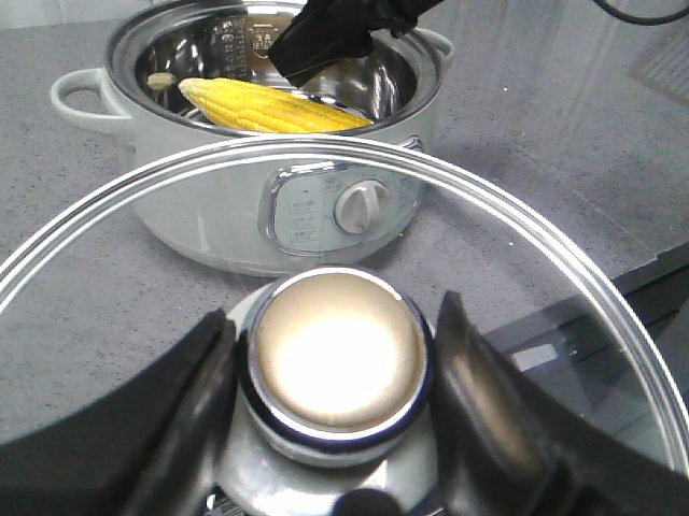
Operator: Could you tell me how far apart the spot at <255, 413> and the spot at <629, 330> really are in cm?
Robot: 16.7
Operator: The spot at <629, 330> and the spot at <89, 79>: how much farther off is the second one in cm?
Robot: 15.5
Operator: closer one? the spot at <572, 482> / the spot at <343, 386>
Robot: spot at <572, 482>
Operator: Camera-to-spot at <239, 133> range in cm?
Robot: 30.0
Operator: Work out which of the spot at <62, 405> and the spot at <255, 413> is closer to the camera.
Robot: spot at <255, 413>
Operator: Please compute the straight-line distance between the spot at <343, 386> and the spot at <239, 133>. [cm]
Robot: 22.6
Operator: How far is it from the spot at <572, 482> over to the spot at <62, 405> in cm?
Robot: 32.2
